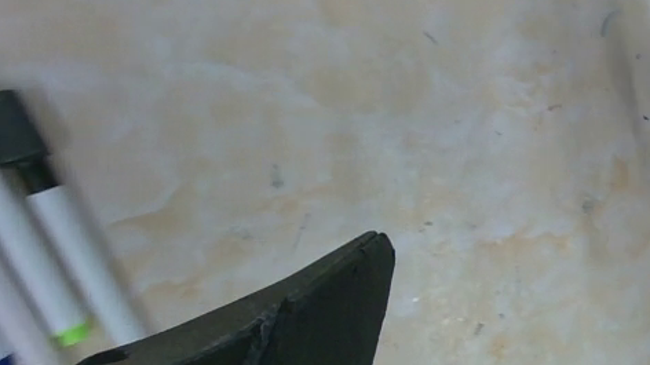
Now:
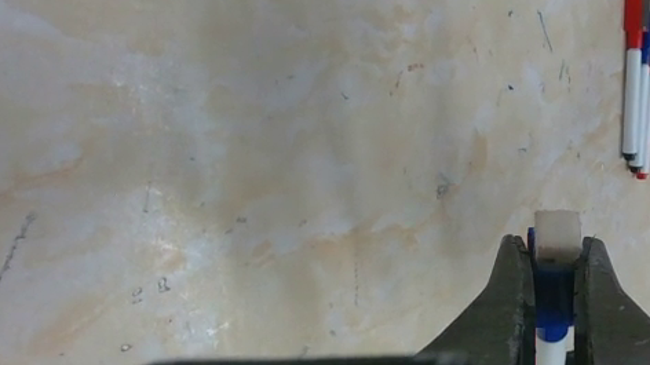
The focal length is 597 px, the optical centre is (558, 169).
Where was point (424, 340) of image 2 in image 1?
[582, 333]
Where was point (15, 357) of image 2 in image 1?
hidden
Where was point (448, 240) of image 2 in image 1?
[597, 248]
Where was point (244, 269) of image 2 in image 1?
[433, 259]
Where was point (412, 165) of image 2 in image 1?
[558, 185]
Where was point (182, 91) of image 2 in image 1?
[387, 135]
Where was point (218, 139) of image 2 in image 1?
[411, 167]
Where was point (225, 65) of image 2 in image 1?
[413, 116]
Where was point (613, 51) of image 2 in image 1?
out of view
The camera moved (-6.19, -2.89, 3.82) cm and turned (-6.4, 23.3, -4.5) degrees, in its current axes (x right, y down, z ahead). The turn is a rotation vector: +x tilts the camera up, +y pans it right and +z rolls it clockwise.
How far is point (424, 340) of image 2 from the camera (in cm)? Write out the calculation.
Match in image 1: (582, 333)
Lens distortion: small
Without the rotation = (582, 333) rotated by (6.4, -23.3, 4.5) degrees = (320, 263)
Disparity in x = 320 - 424 = -104 px
Pixels from centre = 320 - 558 = -238 px
Depth = (focal length * move right - pixels from centre * move ahead) / disparity = (597 * (-6.19) - (-238) * 3.82) / (-104) = (-3695.43 - (-909.16)) / (-104) = -2786.27 / (-104) = 26.8 cm
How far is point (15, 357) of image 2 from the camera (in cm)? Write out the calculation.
Match in image 1: hidden, so can't triangulate
Estimated depth ≈ 14.8 cm
